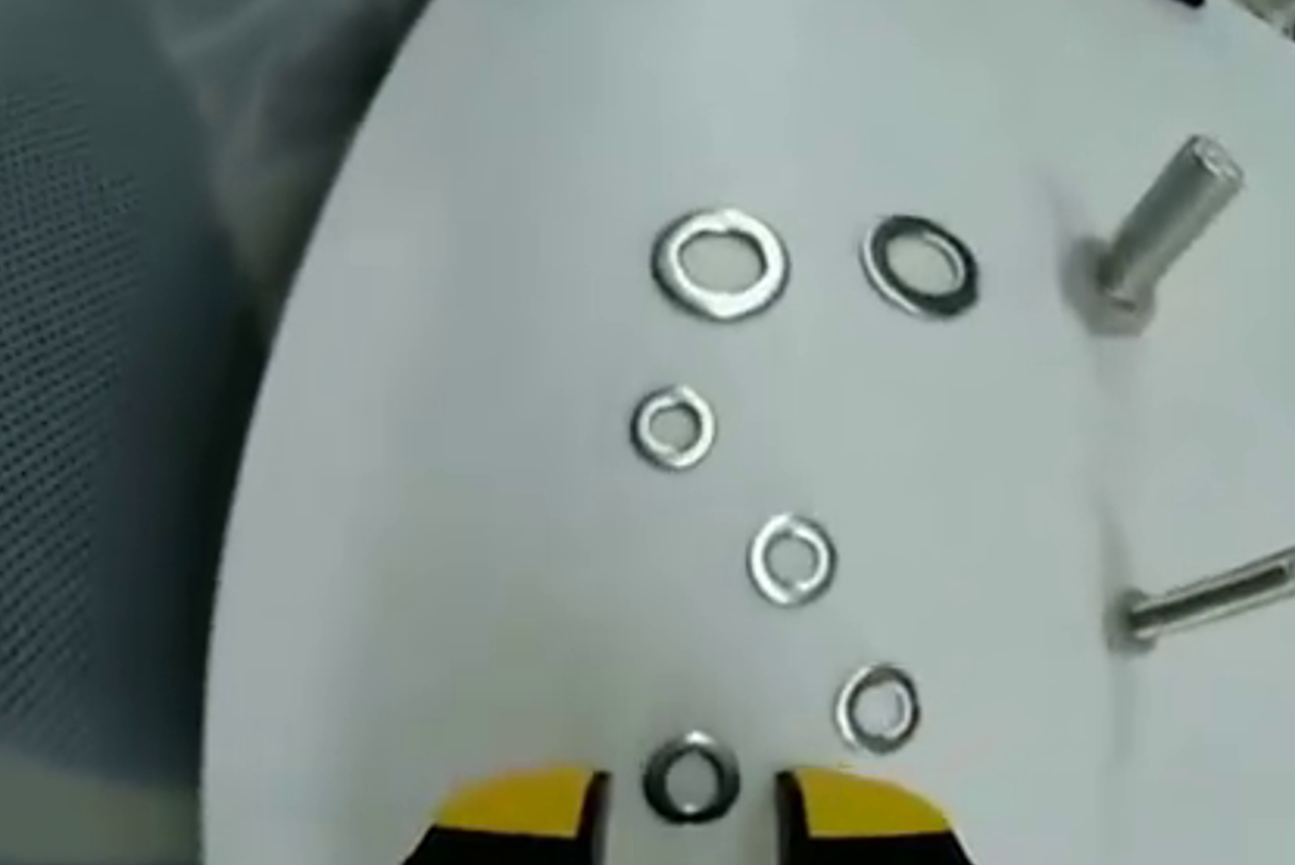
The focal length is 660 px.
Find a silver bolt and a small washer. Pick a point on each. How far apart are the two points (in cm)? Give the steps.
Silver bolt: at (1146, 616), depth: about 12.6 cm
Small washer: at (722, 220), depth: about 17.2 cm
Gap across the image: about 14.4 cm
Depth gap = 17.2 - 12.6 = 4.6 cm
Total distance = sqrt(gap across the image^2 + depth gap^2) = sqrt(14.4^2 + 4.6^2) = 15.1 cm
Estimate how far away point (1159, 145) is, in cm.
20.2
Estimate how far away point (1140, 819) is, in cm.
11.7
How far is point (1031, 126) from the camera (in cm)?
19.6
